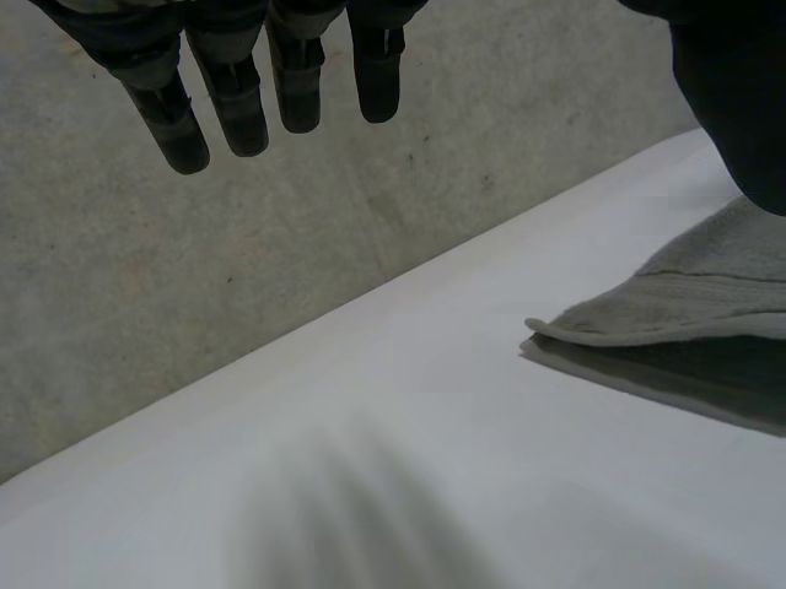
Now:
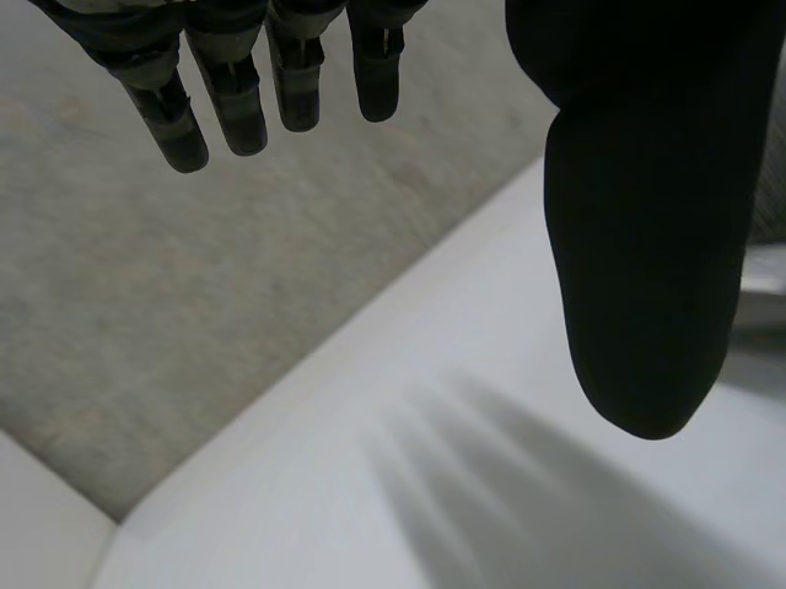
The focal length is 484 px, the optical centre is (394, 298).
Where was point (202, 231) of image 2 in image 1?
[169, 202]
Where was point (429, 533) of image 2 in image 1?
[389, 510]
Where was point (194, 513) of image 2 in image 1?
[89, 490]
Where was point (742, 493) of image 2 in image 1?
[706, 484]
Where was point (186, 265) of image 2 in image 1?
[142, 232]
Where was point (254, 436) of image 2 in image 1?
[174, 421]
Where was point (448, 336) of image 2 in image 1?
[409, 350]
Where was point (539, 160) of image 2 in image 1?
[503, 223]
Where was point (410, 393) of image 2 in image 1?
[366, 393]
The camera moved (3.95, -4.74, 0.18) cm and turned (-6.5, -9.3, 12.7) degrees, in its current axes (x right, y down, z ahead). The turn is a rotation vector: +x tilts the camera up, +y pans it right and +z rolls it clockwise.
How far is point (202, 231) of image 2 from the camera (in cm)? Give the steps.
In image 1: (169, 202)
Lens distortion: small
With the camera's turn undone = (169, 202) rotated by (6.5, 9.3, -12.7) degrees = (234, 194)
Shift in y = 194 - 231 = -37 px
Pixels from centre = 194 - 298 = -104 px
Depth = (focal length * move down - pixels from centre * move ahead) / shift = (484 * (-4.74) - (-104) * 0.18) / (-37) = (-2294.16 - (-18.72)) / (-37) = -2275.44 / (-37) = 61.5 cm
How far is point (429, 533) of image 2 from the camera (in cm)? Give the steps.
In image 1: (389, 510)
Lens distortion: small
With the camera's turn undone = (389, 510) rotated by (6.5, 9.3, -12.7) degrees = (506, 438)
Shift in y = 438 - 533 = -95 px
Pixels from centre = 438 - 298 = 140 px
Depth = (focal length * move down - pixels from centre * move ahead) / shift = (484 * (-4.74) - 140 * 0.18) / (-95) = (-2294.16 - 25.2) / (-95) = -2319.36 / (-95) = 24.4 cm
